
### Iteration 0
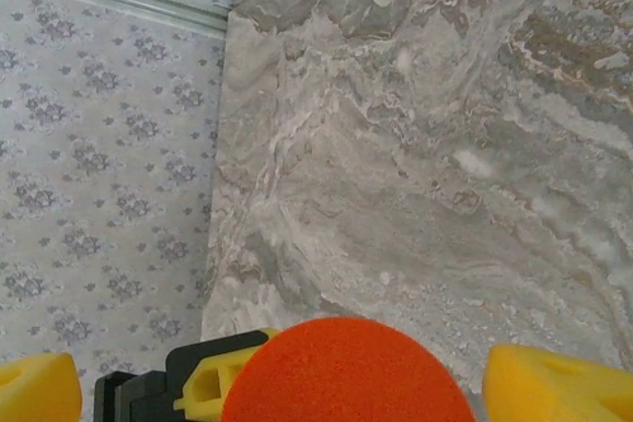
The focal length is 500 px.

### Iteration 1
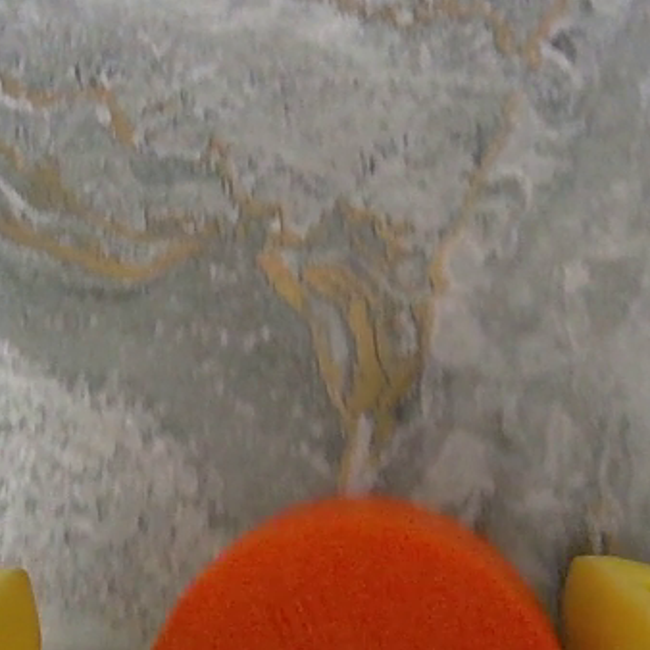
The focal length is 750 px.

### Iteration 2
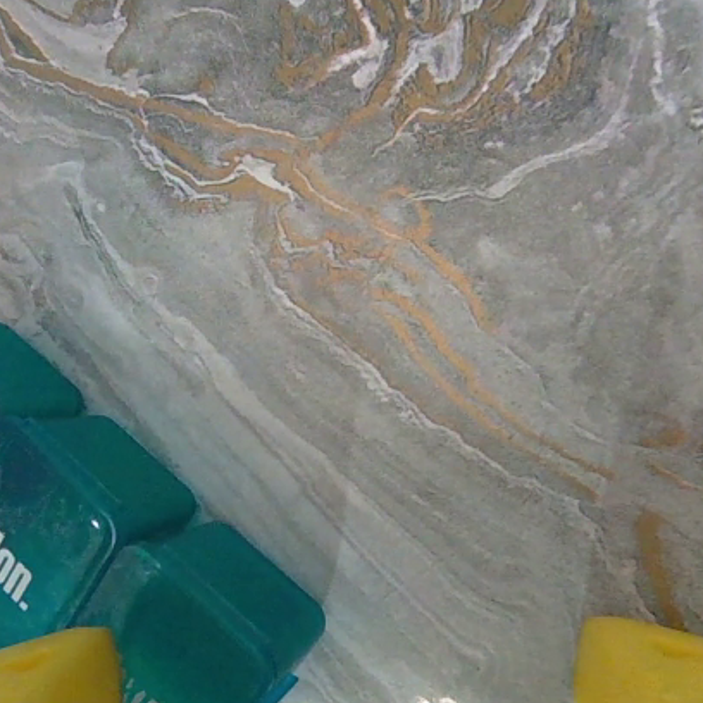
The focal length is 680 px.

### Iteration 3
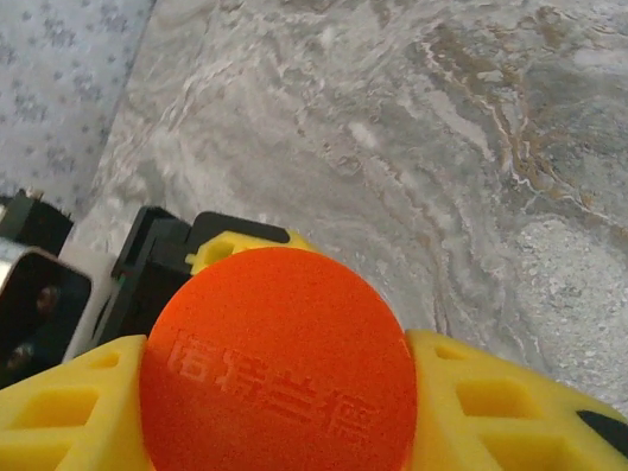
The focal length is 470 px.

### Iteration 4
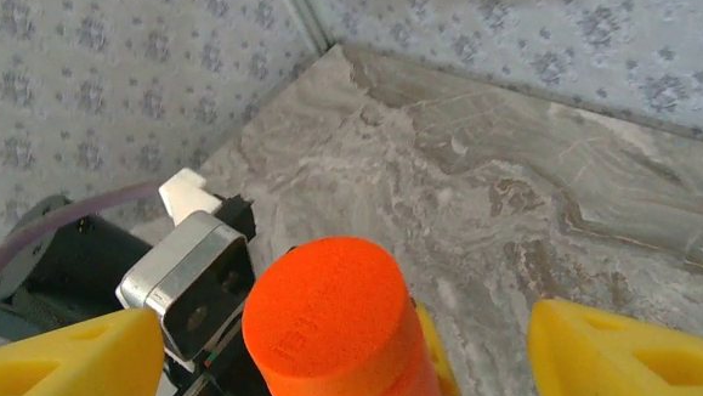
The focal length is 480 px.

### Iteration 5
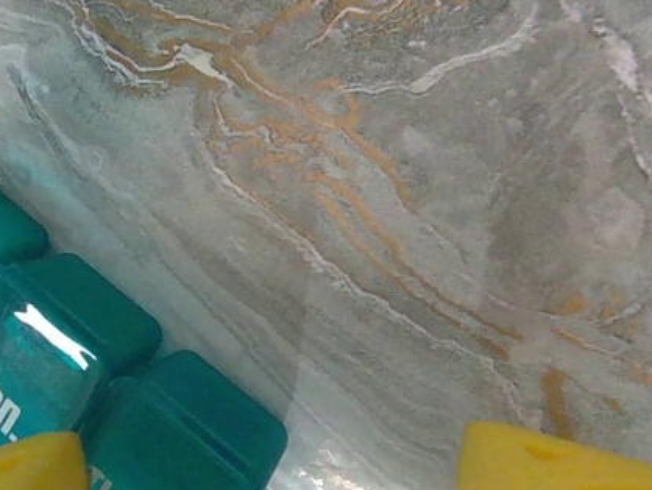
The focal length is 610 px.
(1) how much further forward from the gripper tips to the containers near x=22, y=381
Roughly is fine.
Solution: Roughly 9 mm
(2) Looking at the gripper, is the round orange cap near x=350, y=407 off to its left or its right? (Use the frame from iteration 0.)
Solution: Right
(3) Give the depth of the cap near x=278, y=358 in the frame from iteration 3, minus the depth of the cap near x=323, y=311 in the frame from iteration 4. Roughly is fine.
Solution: -49 mm
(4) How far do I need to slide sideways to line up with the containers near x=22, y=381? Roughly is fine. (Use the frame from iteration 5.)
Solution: 40 mm left
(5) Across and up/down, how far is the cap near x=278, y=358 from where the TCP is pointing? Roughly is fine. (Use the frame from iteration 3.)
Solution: 1 mm right; 11 mm up
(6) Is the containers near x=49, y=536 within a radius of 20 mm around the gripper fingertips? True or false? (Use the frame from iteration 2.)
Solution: False
